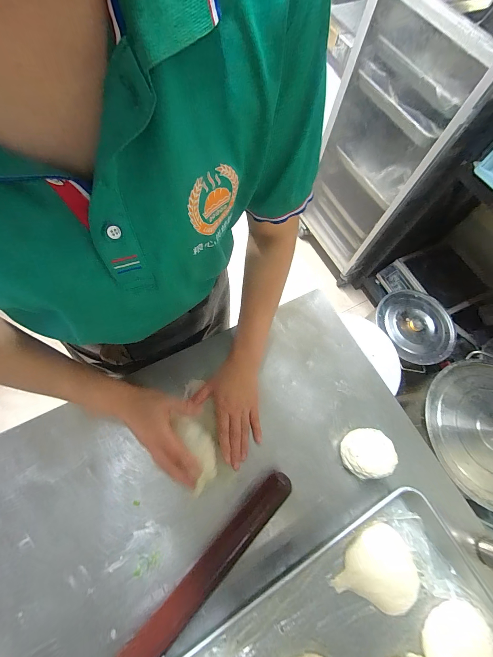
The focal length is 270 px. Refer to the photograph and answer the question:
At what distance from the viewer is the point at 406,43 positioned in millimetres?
794

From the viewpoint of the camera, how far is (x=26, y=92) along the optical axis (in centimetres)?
14.0

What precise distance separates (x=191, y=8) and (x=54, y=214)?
137 mm

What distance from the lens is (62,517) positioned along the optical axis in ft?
1.320

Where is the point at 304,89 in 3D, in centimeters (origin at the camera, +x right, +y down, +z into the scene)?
(4.4, -17.9, 20.2)

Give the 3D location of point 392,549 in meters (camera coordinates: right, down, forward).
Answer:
(0.216, 0.327, 0.398)

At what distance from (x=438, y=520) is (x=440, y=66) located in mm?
1102

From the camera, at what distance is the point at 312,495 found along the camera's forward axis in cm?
43.1

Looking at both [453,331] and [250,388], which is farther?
[453,331]

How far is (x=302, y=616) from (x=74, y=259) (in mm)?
532

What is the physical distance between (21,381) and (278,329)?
0.405m

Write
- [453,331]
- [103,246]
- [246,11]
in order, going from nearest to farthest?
1. [246,11]
2. [103,246]
3. [453,331]

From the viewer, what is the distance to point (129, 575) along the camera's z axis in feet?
1.258

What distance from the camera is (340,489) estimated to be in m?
0.439

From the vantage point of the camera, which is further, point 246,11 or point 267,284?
point 267,284

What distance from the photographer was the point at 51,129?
0.155m

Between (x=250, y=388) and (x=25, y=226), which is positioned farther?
(x=250, y=388)

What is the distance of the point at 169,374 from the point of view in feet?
1.647

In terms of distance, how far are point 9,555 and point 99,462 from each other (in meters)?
0.156

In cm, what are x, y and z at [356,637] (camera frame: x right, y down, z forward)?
(15.3, 43.3, 37.7)

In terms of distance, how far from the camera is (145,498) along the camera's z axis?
1.372 ft

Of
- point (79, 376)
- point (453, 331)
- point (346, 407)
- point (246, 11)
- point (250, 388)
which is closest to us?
point (246, 11)

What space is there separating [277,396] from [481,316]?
147.2 centimetres
